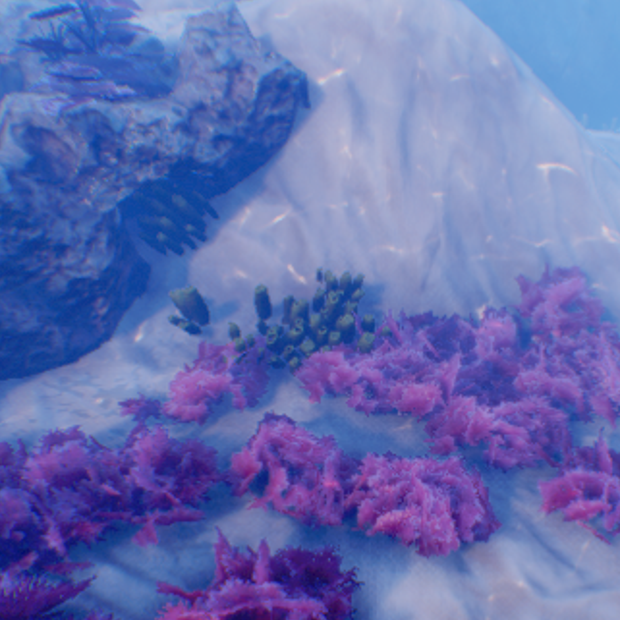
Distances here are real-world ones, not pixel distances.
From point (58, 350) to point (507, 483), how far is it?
17.6 feet

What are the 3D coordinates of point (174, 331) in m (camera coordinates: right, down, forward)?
(-1.66, 0.34, 8.31)

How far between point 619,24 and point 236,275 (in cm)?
1597

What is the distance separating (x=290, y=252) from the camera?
867 centimetres

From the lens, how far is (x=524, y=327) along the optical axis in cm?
869

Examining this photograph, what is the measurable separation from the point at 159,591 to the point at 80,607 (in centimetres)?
57

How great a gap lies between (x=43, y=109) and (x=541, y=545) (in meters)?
6.89

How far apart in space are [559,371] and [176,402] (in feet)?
15.2

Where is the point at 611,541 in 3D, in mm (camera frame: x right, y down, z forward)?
(2918, 2231, 5352)

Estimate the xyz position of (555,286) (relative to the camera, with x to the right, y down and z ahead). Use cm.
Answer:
(346, -31, 845)

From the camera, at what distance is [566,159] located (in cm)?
968

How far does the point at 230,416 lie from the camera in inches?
280

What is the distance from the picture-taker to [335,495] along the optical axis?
564cm

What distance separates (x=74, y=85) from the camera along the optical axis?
7.96 m

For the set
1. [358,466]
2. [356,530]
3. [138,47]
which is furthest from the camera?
[138,47]

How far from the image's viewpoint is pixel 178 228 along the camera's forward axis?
8.54m

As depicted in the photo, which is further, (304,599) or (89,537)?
(89,537)

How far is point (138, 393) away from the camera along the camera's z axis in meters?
7.43

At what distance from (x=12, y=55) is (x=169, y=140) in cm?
321

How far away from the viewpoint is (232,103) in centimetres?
852

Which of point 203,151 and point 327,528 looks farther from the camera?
point 203,151

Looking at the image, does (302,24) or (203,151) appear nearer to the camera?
(203,151)

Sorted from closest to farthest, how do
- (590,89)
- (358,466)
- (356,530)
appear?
(356,530) < (358,466) < (590,89)
